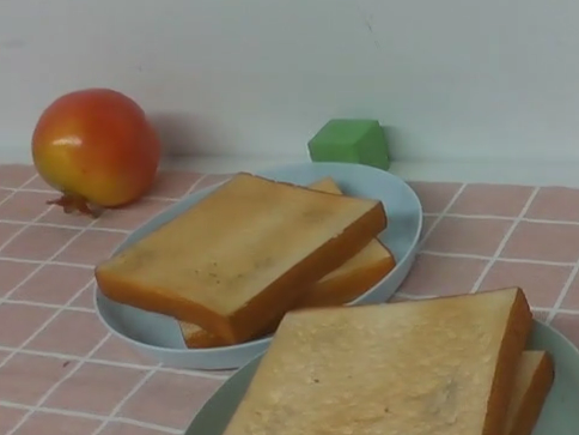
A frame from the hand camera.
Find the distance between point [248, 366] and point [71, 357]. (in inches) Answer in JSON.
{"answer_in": 5.2}
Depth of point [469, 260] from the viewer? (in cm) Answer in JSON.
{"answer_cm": 57.3}
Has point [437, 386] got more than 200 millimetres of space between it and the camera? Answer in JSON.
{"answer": true}
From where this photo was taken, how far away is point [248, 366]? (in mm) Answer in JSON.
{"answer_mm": 518}
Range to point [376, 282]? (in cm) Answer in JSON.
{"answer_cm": 56.1}
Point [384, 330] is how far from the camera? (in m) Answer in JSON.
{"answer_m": 0.466}
